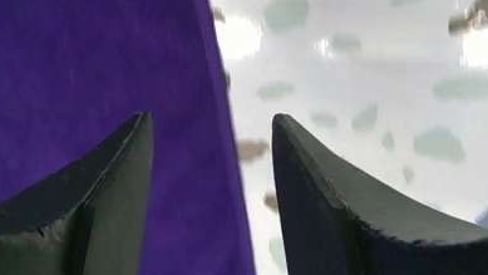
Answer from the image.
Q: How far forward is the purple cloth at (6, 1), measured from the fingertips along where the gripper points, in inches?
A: Looks like 4.0in.
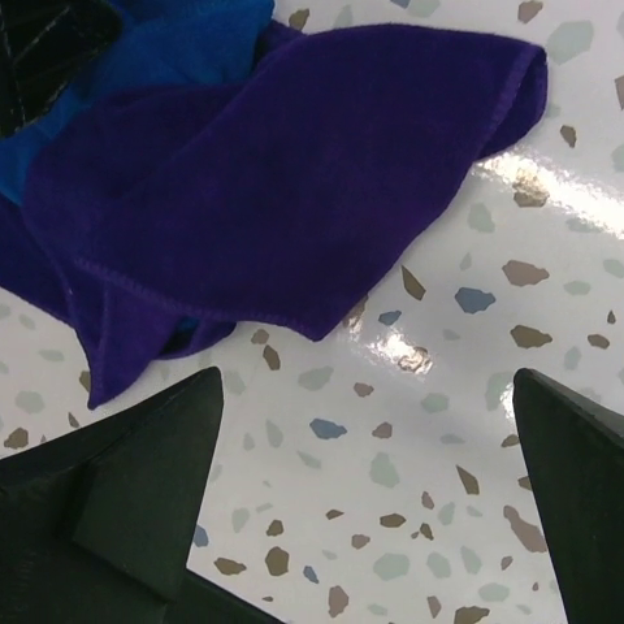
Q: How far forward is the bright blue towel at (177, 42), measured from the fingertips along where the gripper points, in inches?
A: Looks like 5.8in.
